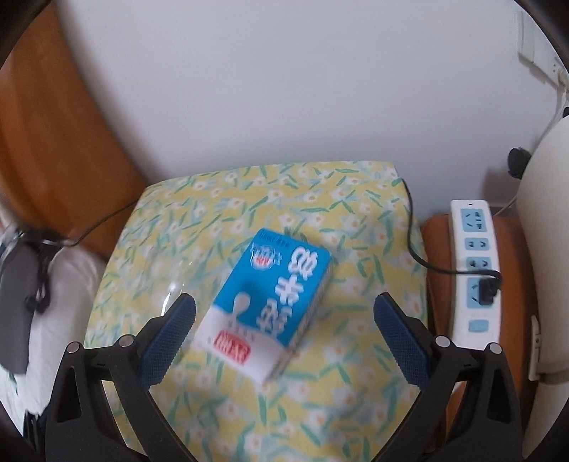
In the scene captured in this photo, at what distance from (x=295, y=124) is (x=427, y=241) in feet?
0.768

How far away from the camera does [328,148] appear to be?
0.920 ft

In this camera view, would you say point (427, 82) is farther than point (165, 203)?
No

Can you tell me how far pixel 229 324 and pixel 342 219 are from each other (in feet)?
0.481

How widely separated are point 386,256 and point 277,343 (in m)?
0.125

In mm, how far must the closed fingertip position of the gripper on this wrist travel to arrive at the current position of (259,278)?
33

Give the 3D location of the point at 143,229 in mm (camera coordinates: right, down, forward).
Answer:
(-200, -8, 267)

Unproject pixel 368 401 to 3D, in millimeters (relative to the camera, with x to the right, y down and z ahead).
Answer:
(66, 129, 124)

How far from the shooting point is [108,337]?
185 mm

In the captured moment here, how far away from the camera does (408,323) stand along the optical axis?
76mm

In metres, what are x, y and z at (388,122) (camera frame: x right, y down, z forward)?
(0.135, -0.145, 0.234)

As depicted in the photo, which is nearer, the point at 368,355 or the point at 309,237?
the point at 368,355

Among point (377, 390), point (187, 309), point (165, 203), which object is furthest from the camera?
point (165, 203)

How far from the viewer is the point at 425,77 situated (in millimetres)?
169

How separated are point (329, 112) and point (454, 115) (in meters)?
0.180

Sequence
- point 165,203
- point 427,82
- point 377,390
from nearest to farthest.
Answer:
point 377,390, point 427,82, point 165,203

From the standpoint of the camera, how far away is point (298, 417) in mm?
128

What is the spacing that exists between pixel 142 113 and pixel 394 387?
1.447ft

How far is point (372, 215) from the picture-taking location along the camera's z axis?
213 millimetres

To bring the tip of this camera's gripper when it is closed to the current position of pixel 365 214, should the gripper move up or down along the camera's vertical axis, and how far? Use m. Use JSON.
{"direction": "up", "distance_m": 0.057}

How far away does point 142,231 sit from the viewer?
0.265 meters

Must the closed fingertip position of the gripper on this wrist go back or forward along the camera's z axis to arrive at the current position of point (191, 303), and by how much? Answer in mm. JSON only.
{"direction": "back", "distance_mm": 27}

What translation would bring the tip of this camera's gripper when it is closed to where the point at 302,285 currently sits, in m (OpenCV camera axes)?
(0.011, -0.002, 0.018)

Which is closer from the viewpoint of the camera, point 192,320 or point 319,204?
point 192,320

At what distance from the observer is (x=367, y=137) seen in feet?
0.846

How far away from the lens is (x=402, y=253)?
0.606 ft

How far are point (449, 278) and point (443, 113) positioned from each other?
0.214 meters
